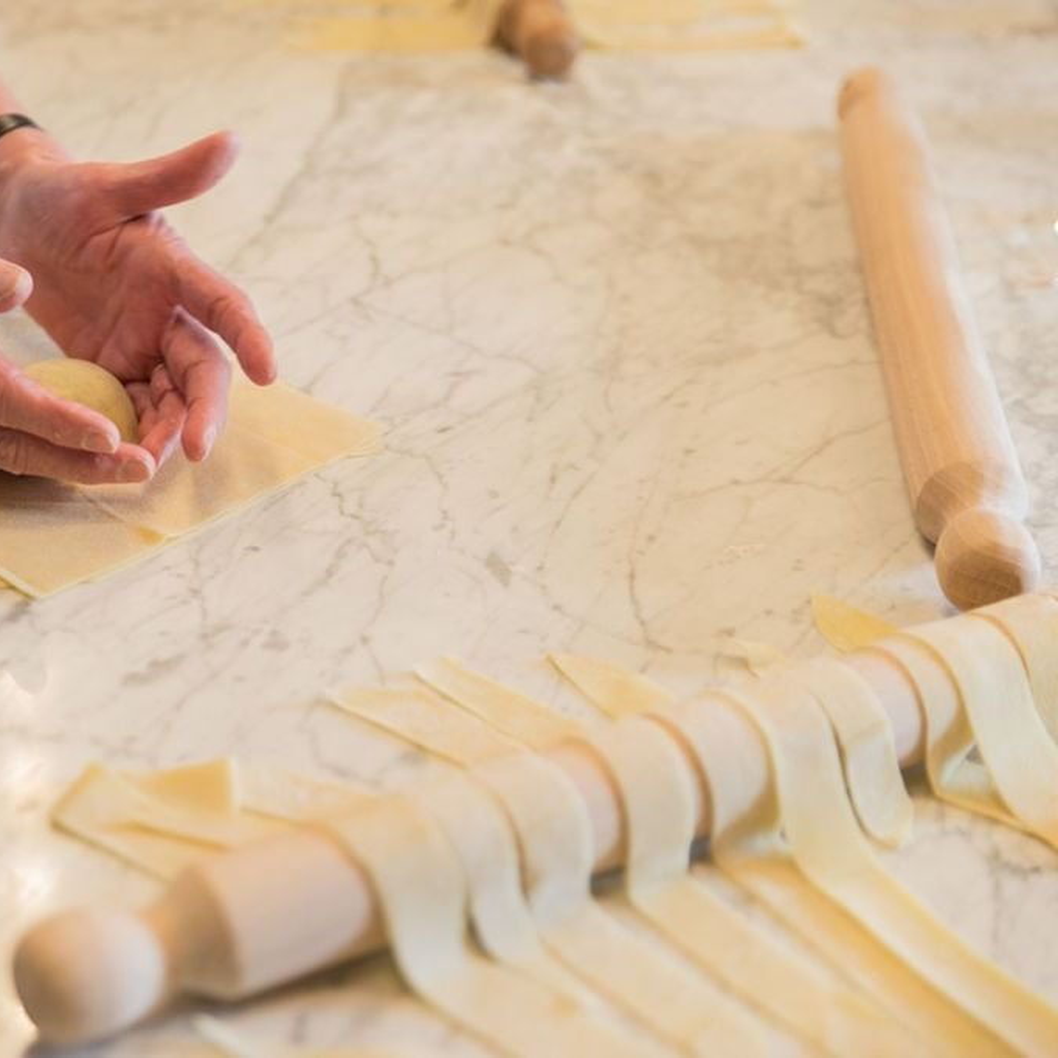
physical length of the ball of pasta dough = 5.4cm
